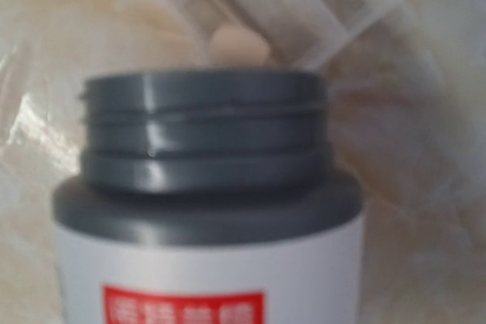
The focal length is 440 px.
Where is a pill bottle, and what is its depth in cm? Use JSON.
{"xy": [210, 217], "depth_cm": 5.1}
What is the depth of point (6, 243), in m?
0.131
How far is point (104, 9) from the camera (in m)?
0.113
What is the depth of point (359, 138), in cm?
11.5
